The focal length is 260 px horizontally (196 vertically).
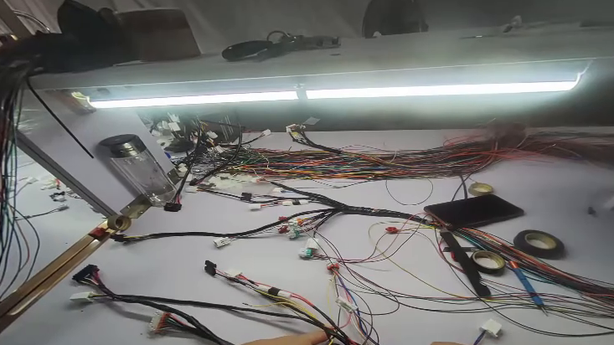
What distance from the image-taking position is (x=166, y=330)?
325 millimetres

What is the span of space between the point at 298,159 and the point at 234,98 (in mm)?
418

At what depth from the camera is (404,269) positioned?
0.38 metres

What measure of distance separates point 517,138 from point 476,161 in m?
0.18

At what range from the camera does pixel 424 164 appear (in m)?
0.66

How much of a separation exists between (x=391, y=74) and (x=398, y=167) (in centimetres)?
40.6

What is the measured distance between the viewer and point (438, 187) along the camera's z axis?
57.6 cm

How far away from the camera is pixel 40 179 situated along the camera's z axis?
82.3 centimetres

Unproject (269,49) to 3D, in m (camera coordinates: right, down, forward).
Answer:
(-0.043, -0.187, 0.348)

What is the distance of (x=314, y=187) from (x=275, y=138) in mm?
420

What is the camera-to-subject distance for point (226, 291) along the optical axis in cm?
37.0

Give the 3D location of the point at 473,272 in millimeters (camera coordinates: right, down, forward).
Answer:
(252, 201, 363)

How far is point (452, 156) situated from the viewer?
67.9 cm

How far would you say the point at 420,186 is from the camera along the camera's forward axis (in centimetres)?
58.5

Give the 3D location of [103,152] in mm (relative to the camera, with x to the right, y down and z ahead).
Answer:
(-391, -47, 540)

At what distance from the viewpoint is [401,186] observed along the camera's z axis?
1.946 feet
